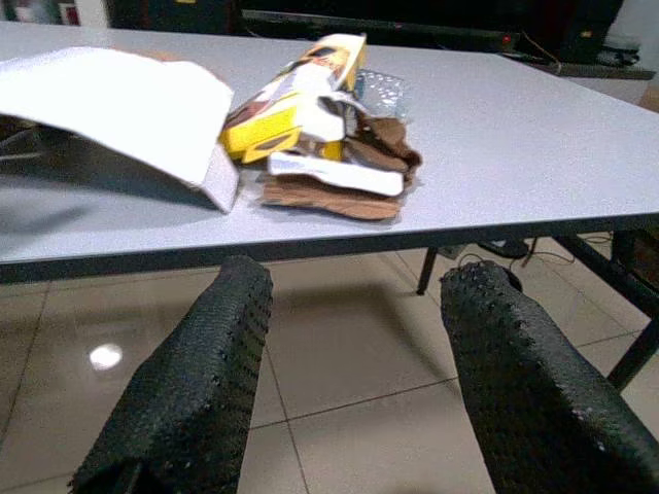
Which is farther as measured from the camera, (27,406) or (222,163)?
(27,406)

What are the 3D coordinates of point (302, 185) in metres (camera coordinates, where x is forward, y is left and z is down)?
(0.294, 0.019, -0.038)

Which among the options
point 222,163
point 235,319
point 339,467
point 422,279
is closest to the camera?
point 235,319

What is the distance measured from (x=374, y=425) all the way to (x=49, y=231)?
82.8 cm

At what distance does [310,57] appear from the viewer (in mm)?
358

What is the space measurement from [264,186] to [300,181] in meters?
0.025

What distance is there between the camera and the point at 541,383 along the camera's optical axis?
63 millimetres

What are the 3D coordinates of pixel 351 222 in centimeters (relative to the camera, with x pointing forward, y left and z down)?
(28.5, -1.5, -1.2)

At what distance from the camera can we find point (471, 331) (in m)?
0.088

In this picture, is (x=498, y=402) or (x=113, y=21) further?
(x=113, y=21)

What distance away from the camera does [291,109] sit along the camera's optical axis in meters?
0.300

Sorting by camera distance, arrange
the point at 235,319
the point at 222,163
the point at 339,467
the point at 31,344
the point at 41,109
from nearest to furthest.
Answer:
the point at 235,319 → the point at 41,109 → the point at 222,163 → the point at 339,467 → the point at 31,344

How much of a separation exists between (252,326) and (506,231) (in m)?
0.277

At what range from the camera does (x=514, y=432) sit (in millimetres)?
69

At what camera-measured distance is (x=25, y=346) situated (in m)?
1.003

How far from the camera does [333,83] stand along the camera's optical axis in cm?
34.6

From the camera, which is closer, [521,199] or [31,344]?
[521,199]

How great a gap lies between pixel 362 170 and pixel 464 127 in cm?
25.0

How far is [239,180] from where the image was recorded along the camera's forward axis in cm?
31.9

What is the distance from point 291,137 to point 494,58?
0.795 m

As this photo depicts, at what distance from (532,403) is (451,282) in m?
0.038

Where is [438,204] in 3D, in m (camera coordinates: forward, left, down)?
(0.322, -0.084, -0.028)

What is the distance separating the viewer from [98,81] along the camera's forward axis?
0.274m
